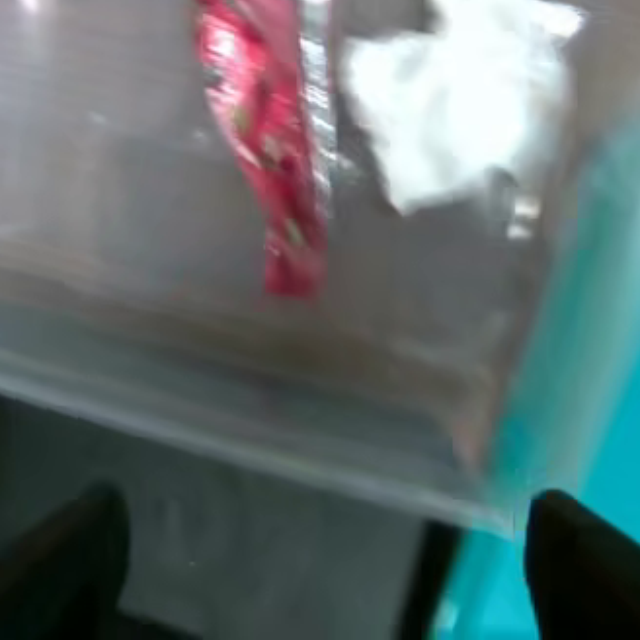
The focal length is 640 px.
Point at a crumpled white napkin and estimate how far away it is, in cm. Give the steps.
Pixel: (463, 104)
Opposite edges: (352, 101), (561, 38)
Apparent size = √((561 − 352)² + (101 − 38)²) = 218 px
Actual size ≈ 8.6 cm
Depth = focal length × actual size / apparent size = 640 × 8.6 / 218 = 25.2 cm
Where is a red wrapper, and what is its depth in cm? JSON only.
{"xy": [270, 133], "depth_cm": 25.3}
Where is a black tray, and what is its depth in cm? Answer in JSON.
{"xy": [192, 521], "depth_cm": 31.5}
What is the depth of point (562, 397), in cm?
26.9
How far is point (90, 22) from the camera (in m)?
0.285
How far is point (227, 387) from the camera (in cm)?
28.5
